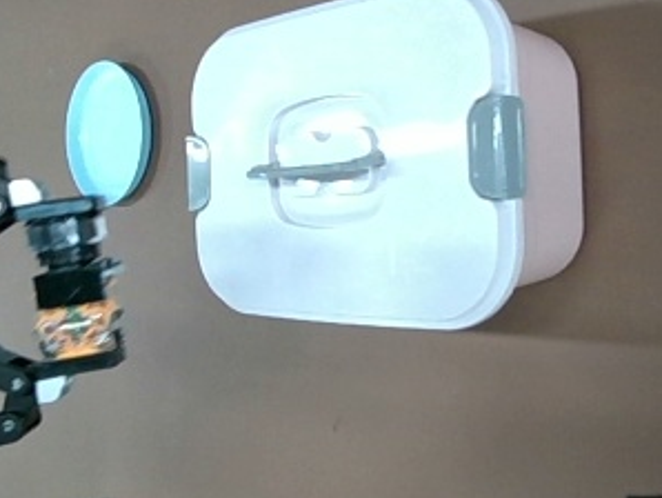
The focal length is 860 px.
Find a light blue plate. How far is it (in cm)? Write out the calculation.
Pixel: (107, 110)
Opposite edges: (109, 61), (109, 203)
Size in the image = 203 - 61 = 142 px
True size: about 18.1 cm
Distance from the camera = focal length * true size / size in the image = 860 * 18.1 / 142 = 109.6 cm
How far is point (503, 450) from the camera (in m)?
0.73
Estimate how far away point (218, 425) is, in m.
0.99
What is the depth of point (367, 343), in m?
0.83
